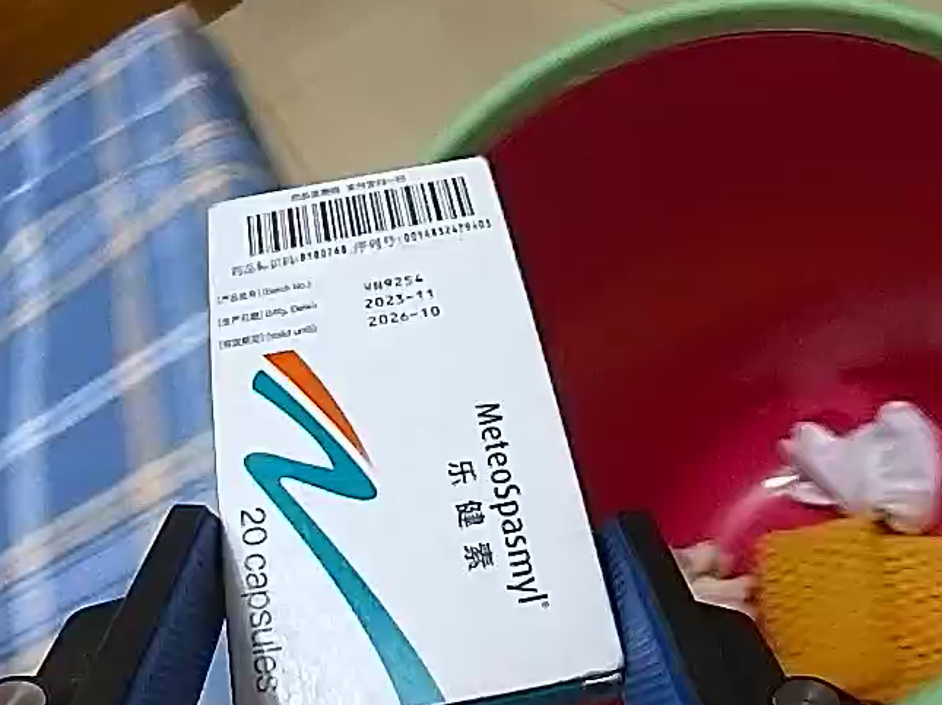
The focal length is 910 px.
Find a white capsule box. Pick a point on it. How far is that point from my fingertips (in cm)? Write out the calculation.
Where the fingertips would meet: pixel (427, 544), depth ~ 12.9 cm
White capsule box: pixel (397, 451), depth ~ 12.1 cm
Forward = object depth - fingertip depth = 12.1 - 12.9 = -0.8 cm
Right of the fingertips ~ -0.4 cm
Down from the fingertips ~ -1.5 cm
Distance = sqrt(forward**2 + right**2 + down**2) = sqrt((-0.8)**2 + (-0.4)**2 + (-1.5)**2) = 1.7 cm
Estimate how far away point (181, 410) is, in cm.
24.9
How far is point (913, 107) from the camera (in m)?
0.25
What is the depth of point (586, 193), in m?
0.32
